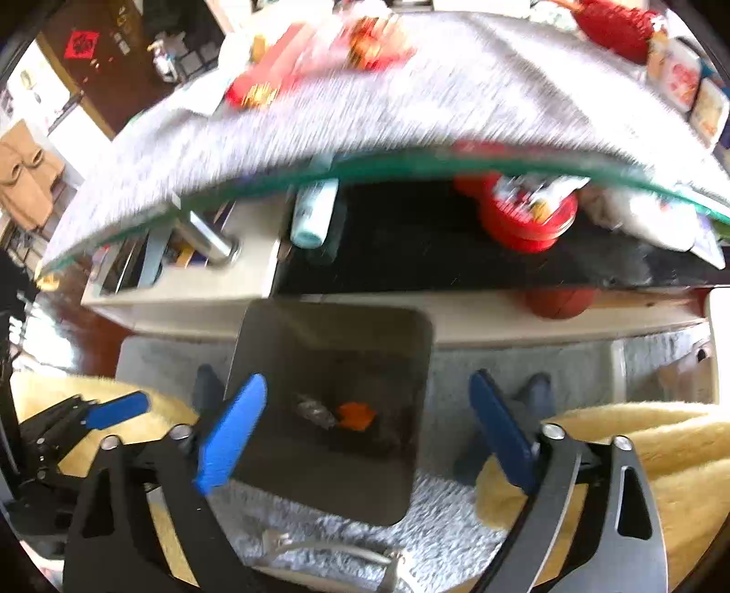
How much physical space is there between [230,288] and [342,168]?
0.248 meters

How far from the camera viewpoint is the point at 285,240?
0.326 m

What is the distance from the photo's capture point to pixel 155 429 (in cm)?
26.3

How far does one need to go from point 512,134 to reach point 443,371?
1.278ft

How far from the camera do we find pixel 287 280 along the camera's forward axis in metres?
0.306

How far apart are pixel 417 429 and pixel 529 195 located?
0.798 ft

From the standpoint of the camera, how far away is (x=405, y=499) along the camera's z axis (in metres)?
0.180

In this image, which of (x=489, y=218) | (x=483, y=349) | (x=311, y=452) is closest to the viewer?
(x=311, y=452)

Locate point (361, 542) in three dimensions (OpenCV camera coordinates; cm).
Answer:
(-0.5, 40.2, 33.8)

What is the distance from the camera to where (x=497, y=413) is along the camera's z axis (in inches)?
3.37

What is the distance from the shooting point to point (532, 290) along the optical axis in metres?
0.251

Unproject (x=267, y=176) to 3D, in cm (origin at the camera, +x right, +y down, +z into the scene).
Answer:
(-4.8, -6.1, 12.3)

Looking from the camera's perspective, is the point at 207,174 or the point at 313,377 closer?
the point at 207,174

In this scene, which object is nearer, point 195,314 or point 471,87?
point 471,87

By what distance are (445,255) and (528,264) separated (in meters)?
0.091

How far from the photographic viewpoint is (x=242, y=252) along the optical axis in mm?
324

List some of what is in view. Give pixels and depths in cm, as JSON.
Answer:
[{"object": "silver blister pack", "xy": [314, 411], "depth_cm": 22.8}, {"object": "grey cloth", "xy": [411, 91], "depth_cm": 12.7}, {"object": "orange wrapper", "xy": [357, 415], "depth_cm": 22.0}, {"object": "grey square trash bin", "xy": [283, 456], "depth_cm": 21.6}]

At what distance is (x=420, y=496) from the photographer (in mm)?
359
